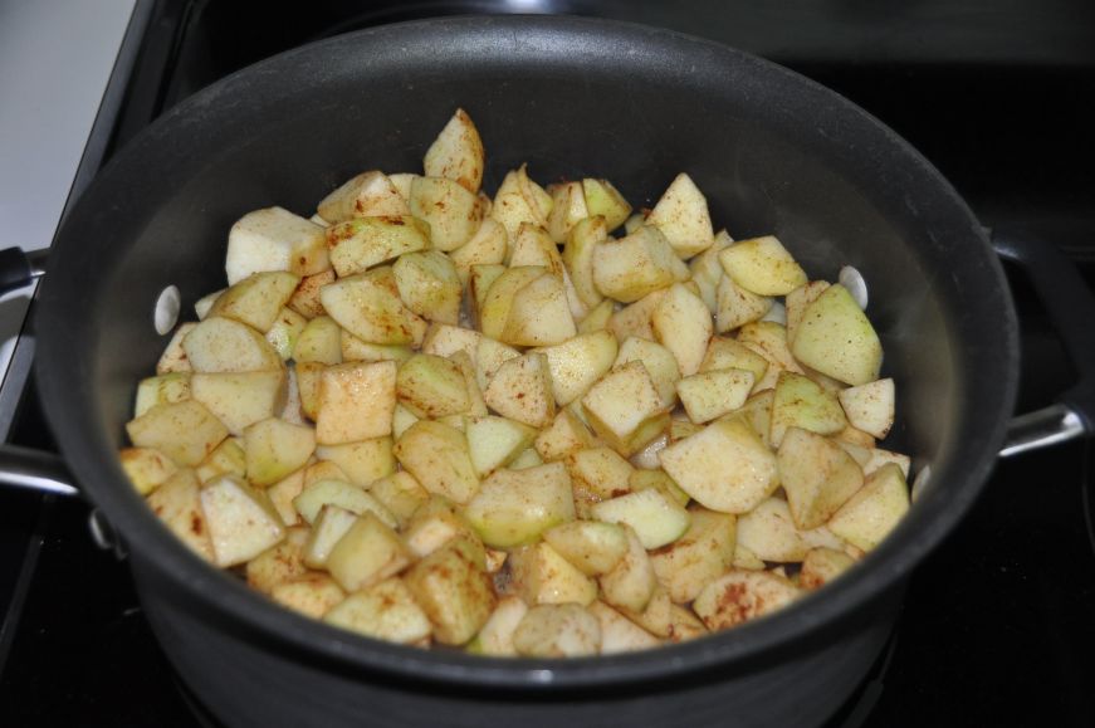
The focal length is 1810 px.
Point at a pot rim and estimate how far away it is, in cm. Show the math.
Position in the image: (465, 665)
Opposite edges: (43, 401), (1001, 439)
Size in pixels = √((1001 - 43)² + (439 - 401)²) = 959 px
Actual size ≈ 25.7 cm
Depth = focal length · actual size / size in pixels = 1810 · 25.7 / 959 = 48.5 cm
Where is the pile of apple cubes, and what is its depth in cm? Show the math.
Position in the image: (517, 413)
Opposite edges: (140, 394), (907, 463)
Size in pixels = √((907 - 140)² + (463 - 394)²) = 770 px
Actual size ≈ 25.6 cm
Depth = focal length · actual size / size in pixels = 1810 · 25.6 / 770 = 60.2 cm
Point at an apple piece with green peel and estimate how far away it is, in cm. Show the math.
Position in the image: (723, 467)
Opposite edges: (658, 454), (778, 478)
Size in pixels = √((778 - 658)² + (478 - 454)²) = 122 px
Actual size ≈ 4.0 cm
Depth = focal length · actual size / size in pixels = 1810 · 4.0 / 122 = 59.3 cm
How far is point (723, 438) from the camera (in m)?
0.589
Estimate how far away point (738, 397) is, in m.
0.613
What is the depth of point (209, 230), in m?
0.622
